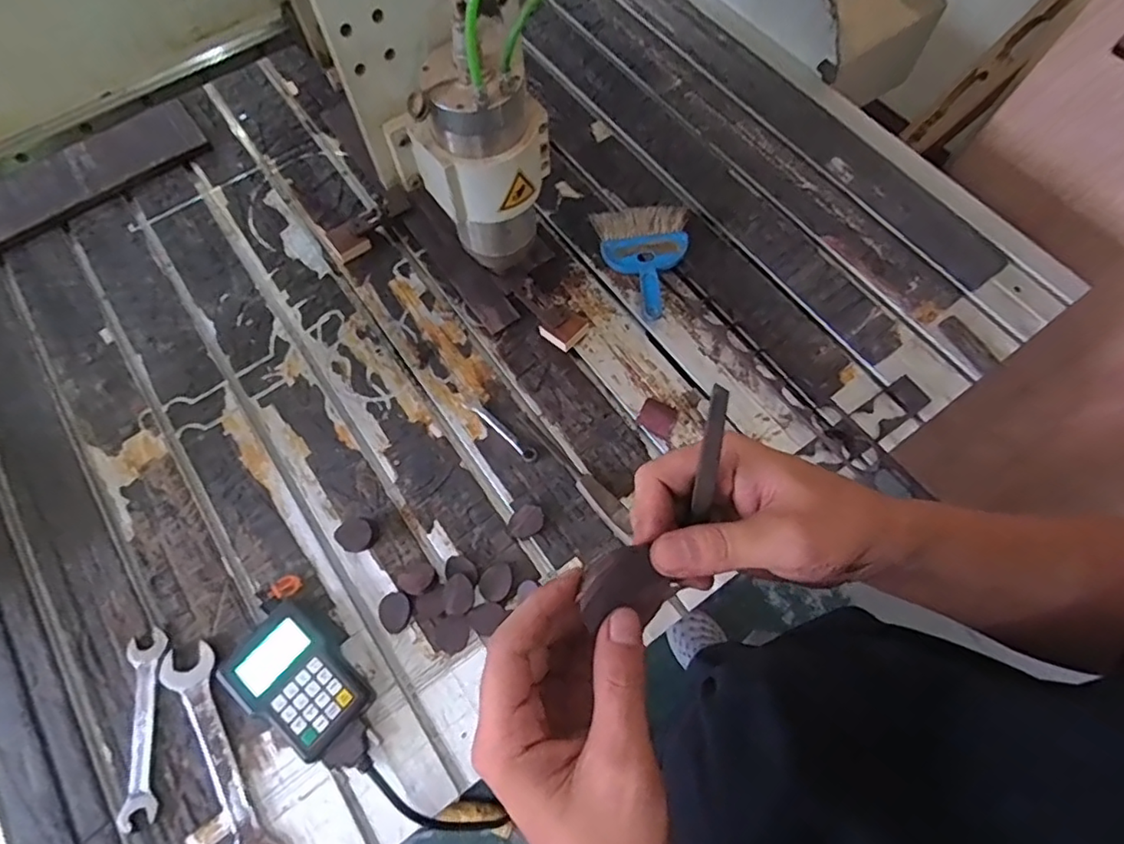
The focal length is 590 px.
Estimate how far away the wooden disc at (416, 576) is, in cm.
68.8
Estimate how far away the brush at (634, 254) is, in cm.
85.0
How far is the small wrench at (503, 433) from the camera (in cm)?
76.7
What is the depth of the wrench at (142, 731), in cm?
63.5
